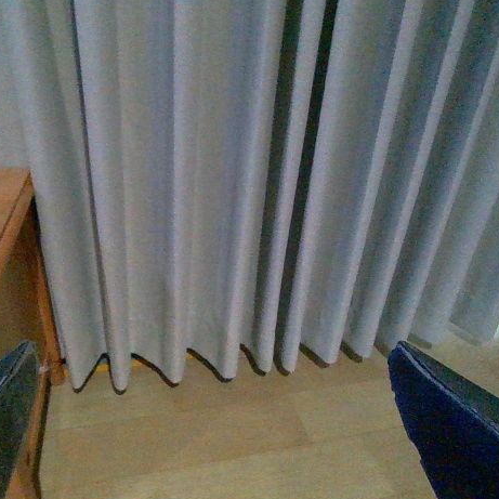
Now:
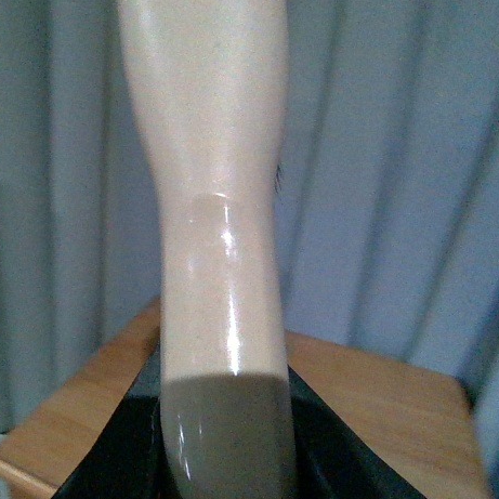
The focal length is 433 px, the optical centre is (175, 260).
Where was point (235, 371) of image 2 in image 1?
moved
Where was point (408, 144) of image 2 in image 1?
out of view
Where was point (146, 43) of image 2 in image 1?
out of view
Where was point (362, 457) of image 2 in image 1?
on the gripper
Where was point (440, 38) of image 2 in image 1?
out of view
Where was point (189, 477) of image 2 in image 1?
out of view
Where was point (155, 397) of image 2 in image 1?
on the gripper
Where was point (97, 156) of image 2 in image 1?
out of view
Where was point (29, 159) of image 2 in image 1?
out of view
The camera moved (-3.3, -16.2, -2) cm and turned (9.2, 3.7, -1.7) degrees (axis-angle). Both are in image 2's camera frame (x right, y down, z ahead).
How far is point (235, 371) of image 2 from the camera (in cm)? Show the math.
Match in image 1: it moved, so can't triangulate
Depth ≈ 7.0 cm
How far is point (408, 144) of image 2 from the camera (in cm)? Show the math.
Match in image 1: out of view, so can't triangulate
Depth ≈ 51.3 cm
